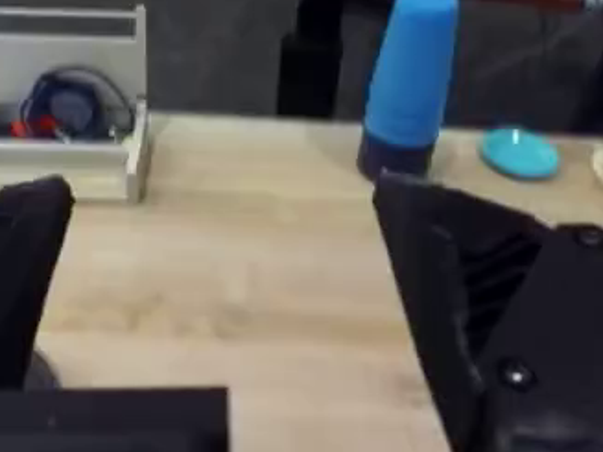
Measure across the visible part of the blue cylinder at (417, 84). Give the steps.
Physical span ~ 6.9 cm
Edge pixels: (373, 77), (447, 90)
Span in the image = sqrt((447 - 373)**2 + (90 - 77)**2) = 75 px
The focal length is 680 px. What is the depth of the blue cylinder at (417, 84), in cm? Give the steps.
Depth = focal length * physical span / span in the image = 680 * 6.9 / 75 = 62.6 cm
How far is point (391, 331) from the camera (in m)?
0.55
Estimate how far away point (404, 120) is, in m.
0.64
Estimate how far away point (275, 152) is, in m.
0.73
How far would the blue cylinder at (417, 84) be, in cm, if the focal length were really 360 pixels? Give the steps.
Depth = focal length * physical span / span in the image = 360 * 6.9 / 75 = 33.1 cm
